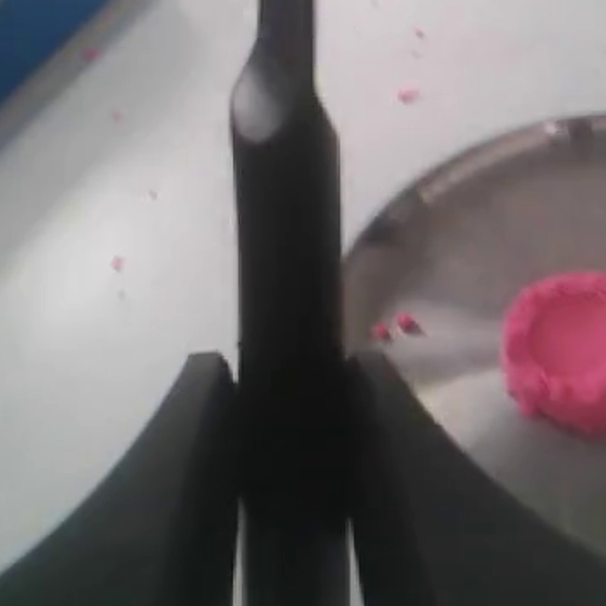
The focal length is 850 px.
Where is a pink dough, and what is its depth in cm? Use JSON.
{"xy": [579, 351], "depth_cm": 37.5}
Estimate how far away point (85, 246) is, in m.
0.58
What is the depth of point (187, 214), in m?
0.56
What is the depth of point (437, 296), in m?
0.44
